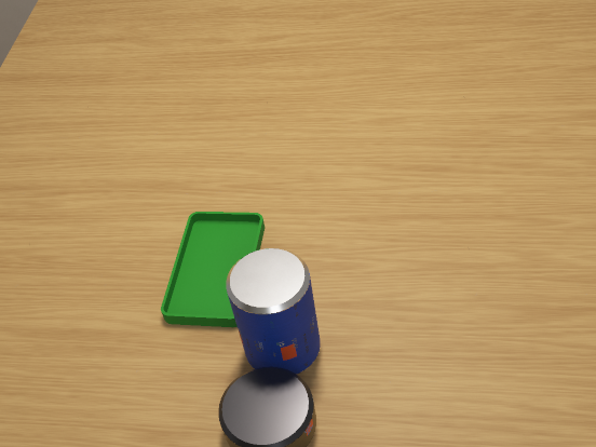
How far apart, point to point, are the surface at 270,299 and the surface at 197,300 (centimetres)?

16.8 centimetres

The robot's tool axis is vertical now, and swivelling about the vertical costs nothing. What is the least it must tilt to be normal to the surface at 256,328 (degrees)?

90°

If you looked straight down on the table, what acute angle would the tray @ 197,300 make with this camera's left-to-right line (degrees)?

82°

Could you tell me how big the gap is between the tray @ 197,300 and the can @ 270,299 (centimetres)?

1.6 centimetres

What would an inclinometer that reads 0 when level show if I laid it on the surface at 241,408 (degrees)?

0°

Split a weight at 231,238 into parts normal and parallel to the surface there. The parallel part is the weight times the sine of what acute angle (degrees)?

0°

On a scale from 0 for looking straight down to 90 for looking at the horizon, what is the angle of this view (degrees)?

44°

